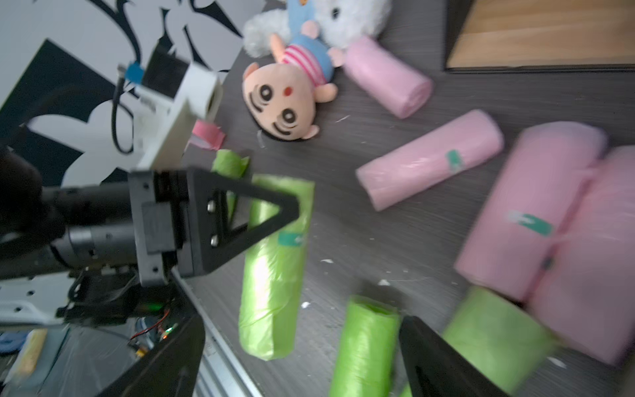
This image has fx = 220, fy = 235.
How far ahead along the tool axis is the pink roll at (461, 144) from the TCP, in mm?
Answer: 155 mm.
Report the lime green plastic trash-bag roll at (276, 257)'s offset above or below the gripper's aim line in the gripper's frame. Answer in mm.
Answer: 31 mm down.
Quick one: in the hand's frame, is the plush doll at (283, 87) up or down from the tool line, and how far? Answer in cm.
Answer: 8.0 cm up.
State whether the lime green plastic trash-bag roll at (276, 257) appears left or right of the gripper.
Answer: Left.
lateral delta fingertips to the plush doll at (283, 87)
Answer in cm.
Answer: 3.6 cm to the left.
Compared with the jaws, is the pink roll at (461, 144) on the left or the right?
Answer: Right.
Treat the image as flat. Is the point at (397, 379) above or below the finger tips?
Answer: Below.
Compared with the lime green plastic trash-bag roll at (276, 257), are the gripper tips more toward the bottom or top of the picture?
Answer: Bottom.
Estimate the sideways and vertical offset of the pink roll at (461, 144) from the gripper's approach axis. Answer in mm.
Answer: 150 mm to the right, 37 mm up.
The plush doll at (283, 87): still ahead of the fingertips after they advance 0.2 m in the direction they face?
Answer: Yep.
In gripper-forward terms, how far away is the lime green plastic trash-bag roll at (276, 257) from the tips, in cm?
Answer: 8.0 cm.
